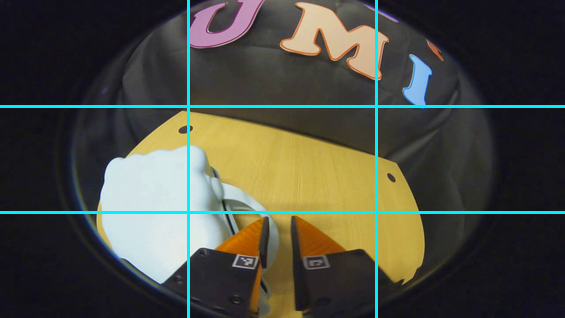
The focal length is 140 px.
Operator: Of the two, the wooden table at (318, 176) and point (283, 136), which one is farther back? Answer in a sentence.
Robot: Measured from the camera, the farther of the wooden table at (318, 176) and point (283, 136) is point (283, 136).
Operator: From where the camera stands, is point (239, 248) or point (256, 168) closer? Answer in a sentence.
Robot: Of point (239, 248) and point (256, 168), nearest the camera position is point (239, 248).
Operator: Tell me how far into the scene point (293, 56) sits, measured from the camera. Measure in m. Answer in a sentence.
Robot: The depth of point (293, 56) is 0.291 m.
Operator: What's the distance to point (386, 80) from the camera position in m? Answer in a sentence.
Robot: The z-distance from the camera to point (386, 80) is 0.290 m.
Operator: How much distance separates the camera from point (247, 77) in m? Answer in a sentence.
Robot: In camera coordinates, point (247, 77) has a depth of 0.354 m.
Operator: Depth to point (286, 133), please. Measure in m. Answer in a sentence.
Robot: Point (286, 133) appears at a camera distance of 0.517 m.
